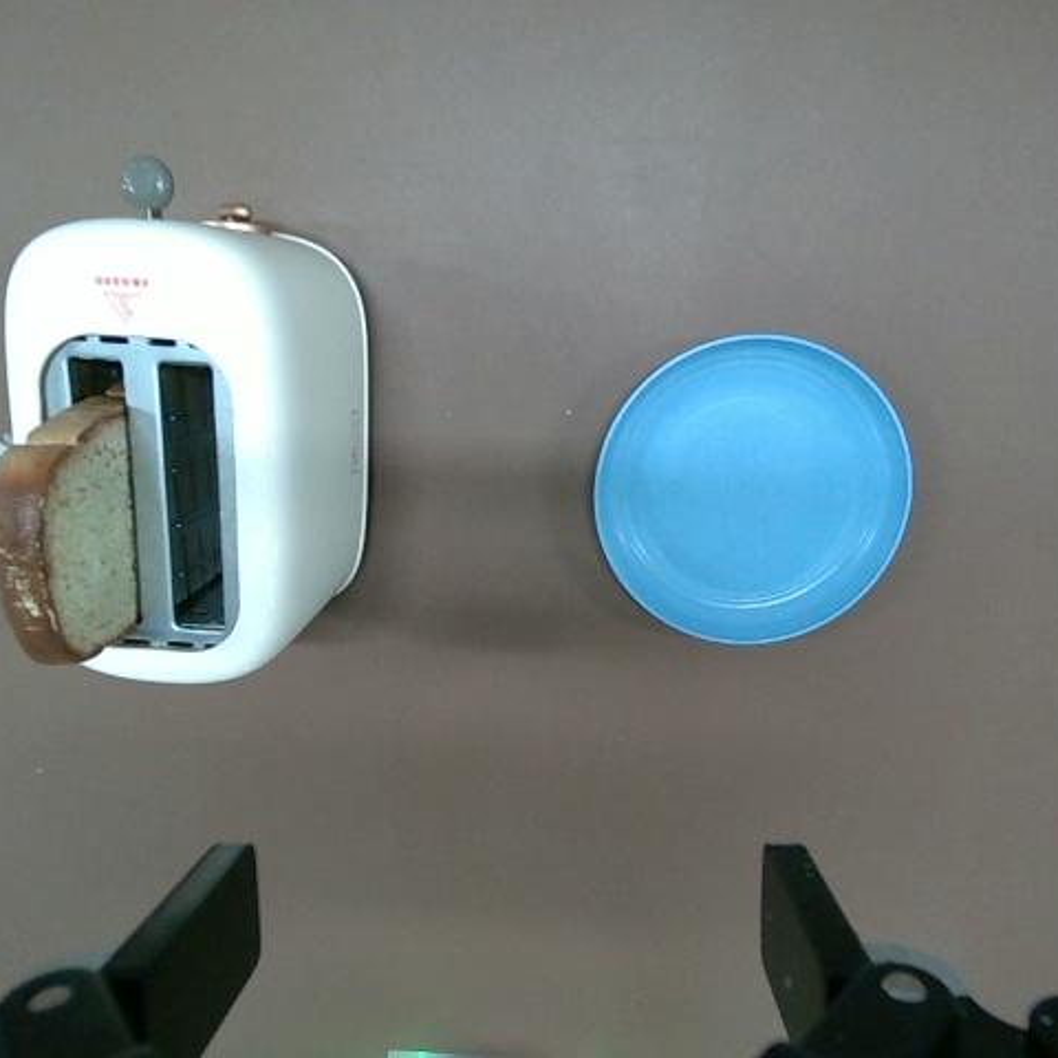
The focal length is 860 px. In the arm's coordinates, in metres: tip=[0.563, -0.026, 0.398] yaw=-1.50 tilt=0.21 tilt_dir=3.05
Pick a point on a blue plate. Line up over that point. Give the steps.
Blue plate: pixel (752, 483)
Going straight down, the gripper lands at: (570, 451)
Error right in the image ≈ 0.118 m
Error up in the image ≈ -0.022 m
Image right, in the arm's axes = (cos(yaw), sin(yaw)) = (cos(-1.50), sin(-1.50)) = (0.071, -0.997)
Image up, in the arm's axes = (-sin(yaw), cos(yaw)) = (0.997, 0.071)
Move = error right · image right + error up · image up = 0.118 · (0.071, -0.997) + (-0.022) · (0.997, 0.071) = (-0.014, -0.119) m
Goal = tip + move = (0.563, -0.026) + (-0.014, -0.119) = (0.549, -0.145) m
Length of the move = √((-0.014)² + (-0.119)²) = 0.120 m
Lined up already (within 0.02 m)? 0.120 ≥ 0.02, so no
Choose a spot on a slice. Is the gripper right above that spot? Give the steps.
Slice: pixel (62, 501)
Going straight down, the gripper lands at: (570, 451)
Error right in the image ≈ -0.201 m
Error up in the image ≈ 0.025 m (measured in the arm's xy plane; from this camera angle, the point appears below the landing spot)
Image right, in the arm's axes = (cos(yaw), sin(yaw)) = (cos(-1.50), sin(-1.50)) = (0.071, -0.997)
Image up, in the arm's axes = (-sin(yaw), cos(yaw)) = (0.997, 0.071)
Move = error right · image right + error up · image up = -0.201 · (0.071, -0.997) + 0.025 · (0.997, 0.071) = (0.011, 0.202) m
Goal = tip + move = (0.563, -0.026) + (0.011, 0.202) = (0.574, 0.176) m
Length of the move = √(0.011² + 0.202²) = 0.202 m
Lined up (within 0.02 m)? 0.202 ≥ 0.02, so no
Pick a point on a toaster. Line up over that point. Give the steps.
Toaster: pixel (223, 320)
Going straight down, the gripper lands at: (570, 451)
Error right in the image ≈ -0.148 m
Error up in the image ≈ 0.093 m
Image right, in the arm's axes = (cos(yaw), sin(yaw)) = (cos(-1.50), sin(-1.50)) = (0.071, -0.997)
Image up, in the arm's axes = (-sin(yaw), cos(yaw)) = (0.997, 0.071)
Move = error right · image right + error up · image up = -0.148 · (0.071, -0.997) + 0.093 · (0.997, 0.071) = (0.082, 0.154) m
Goal = tip + move = (0.563, -0.026) + (0.082, 0.154) = (0.645, 0.128) m
Length of the move = √(0.082² + 0.154²) = 0.174 m
Lined up already (within 0.02 m)? 0.174 ≥ 0.02, so no
